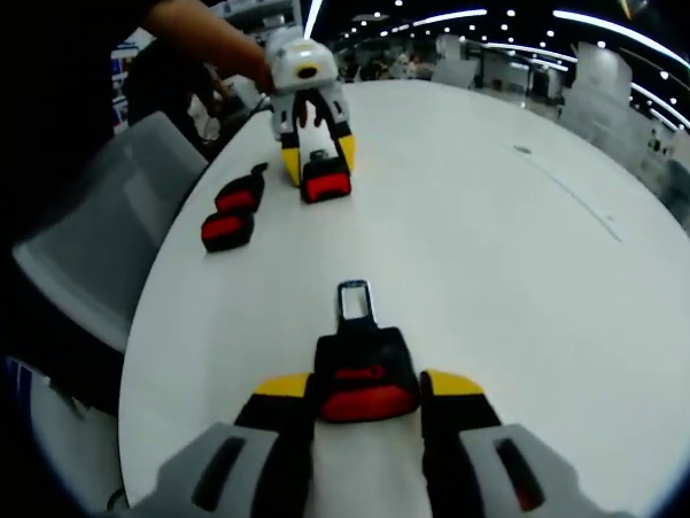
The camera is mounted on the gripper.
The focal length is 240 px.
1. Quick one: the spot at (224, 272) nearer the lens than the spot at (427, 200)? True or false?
true
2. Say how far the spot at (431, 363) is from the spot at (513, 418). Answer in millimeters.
Looks like 69 mm.
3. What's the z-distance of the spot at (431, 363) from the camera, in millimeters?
It's roughly 133 mm from the lens.
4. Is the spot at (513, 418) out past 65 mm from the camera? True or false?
true
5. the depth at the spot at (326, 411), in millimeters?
The camera is 96 mm from the spot at (326, 411).
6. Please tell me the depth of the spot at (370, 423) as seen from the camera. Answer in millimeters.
I'd estimate 114 mm.
